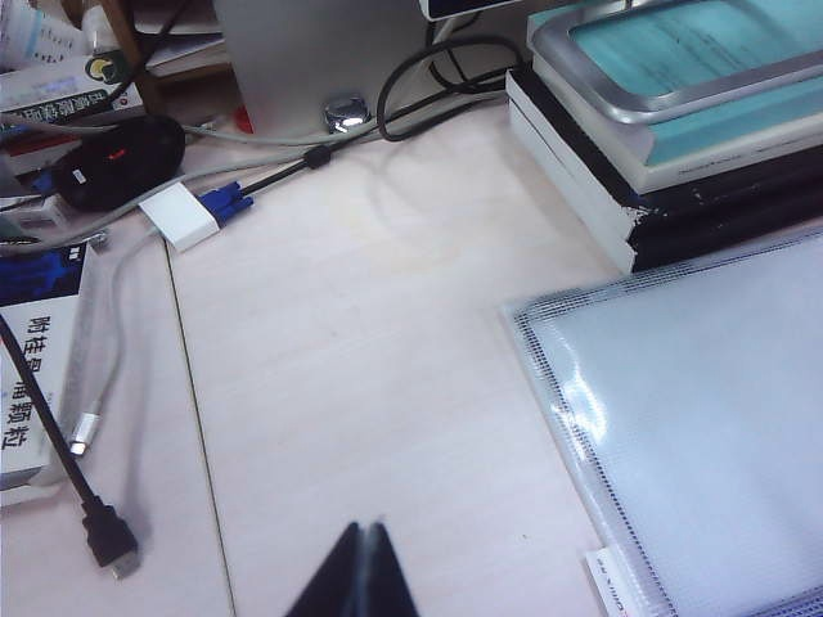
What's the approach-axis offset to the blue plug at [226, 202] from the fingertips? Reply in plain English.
15.7 inches more.

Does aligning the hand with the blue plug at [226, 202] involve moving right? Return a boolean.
False

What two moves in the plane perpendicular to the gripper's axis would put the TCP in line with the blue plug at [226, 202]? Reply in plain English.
In the gripper frame, pointing the fingers straight at the blue plug at [226, 202] calls for a shift of 6.1 inches to the left and 3.0 inches down.

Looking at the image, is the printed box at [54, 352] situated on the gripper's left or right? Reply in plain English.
Going by the photo, left.

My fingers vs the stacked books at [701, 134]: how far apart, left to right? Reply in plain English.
That's 7.8 inches to the right.

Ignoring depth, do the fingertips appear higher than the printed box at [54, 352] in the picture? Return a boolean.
False.

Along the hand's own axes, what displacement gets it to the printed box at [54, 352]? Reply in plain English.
Move the gripper 9.3 inches to the left, 5.2 inches down and 10.1 inches forward.

